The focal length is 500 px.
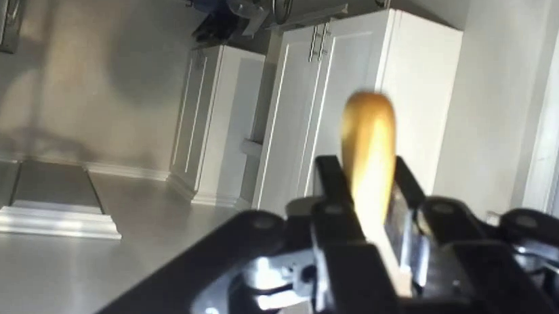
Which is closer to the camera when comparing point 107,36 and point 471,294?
point 471,294

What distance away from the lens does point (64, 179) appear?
2955mm

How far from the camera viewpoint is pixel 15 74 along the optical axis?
3.245m

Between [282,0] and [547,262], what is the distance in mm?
3301

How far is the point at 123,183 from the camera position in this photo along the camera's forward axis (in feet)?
11.112

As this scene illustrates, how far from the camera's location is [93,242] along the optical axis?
2061mm

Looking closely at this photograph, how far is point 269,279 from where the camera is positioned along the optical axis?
0.096 meters

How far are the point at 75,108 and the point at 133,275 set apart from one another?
3.623 m

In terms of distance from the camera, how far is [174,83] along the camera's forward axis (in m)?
3.686

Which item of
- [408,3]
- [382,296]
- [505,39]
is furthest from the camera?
[408,3]

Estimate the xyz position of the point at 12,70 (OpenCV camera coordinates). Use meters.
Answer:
(-1.757, -0.570, 3.238)

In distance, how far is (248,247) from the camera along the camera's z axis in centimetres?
11.4

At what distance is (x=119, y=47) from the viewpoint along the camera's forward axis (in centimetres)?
349.3

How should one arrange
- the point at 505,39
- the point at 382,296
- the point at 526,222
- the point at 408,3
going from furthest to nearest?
the point at 408,3 > the point at 505,39 > the point at 526,222 > the point at 382,296

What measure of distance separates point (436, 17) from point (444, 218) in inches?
80.27

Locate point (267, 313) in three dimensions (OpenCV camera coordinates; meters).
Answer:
(-0.003, 0.034, 0.109)

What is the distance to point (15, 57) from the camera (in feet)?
10.595

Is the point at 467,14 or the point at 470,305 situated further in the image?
the point at 467,14

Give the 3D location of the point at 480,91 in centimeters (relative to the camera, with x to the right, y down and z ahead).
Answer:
(69.7, -22.8, 172.8)

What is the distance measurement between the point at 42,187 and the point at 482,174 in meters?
2.153

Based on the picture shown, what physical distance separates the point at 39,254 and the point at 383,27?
4.929ft

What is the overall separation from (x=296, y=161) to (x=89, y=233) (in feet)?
3.198

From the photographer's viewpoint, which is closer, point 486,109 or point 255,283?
point 255,283
